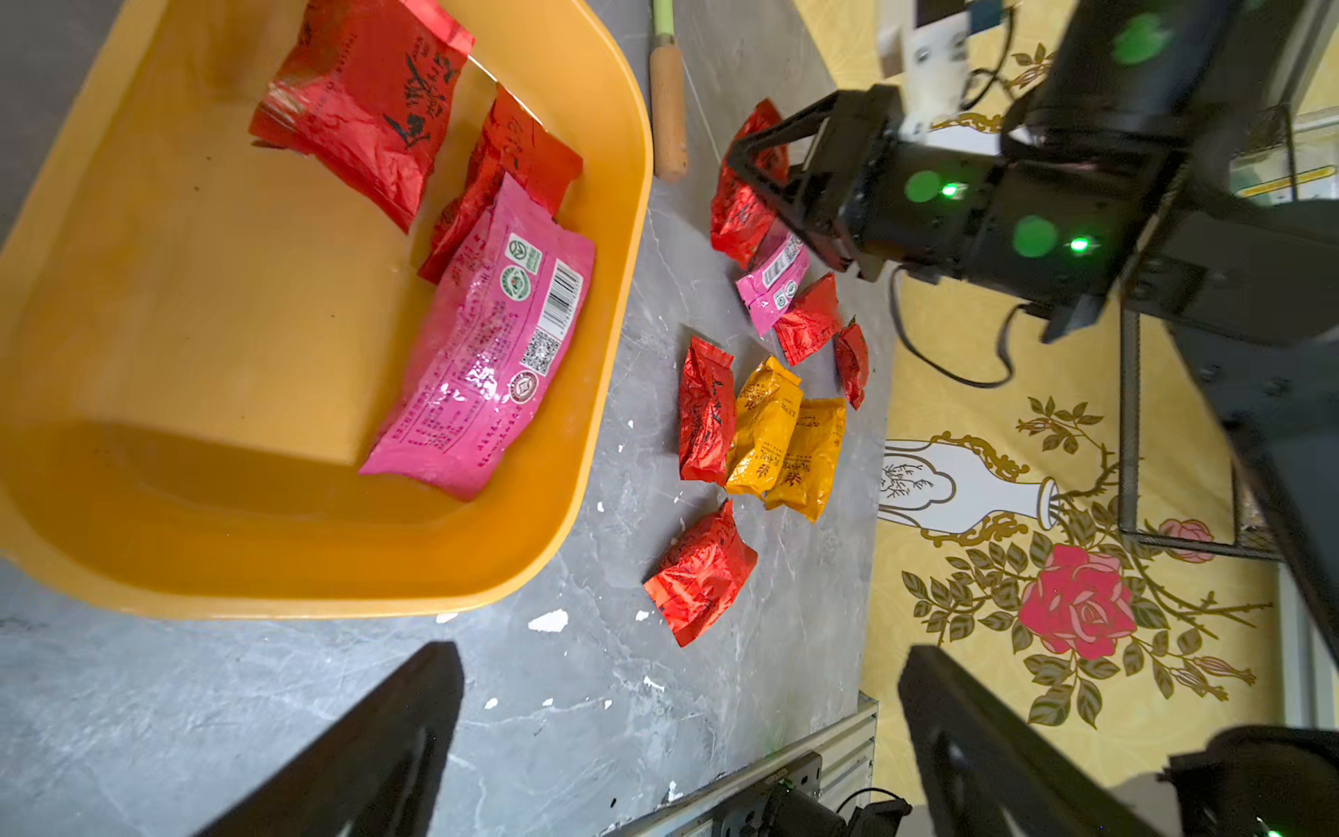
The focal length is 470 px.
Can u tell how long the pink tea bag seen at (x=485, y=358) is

12.9 cm

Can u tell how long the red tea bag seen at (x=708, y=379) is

10.0 cm

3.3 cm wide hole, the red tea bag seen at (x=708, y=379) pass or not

no

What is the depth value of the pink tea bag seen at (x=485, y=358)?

19.5 cm

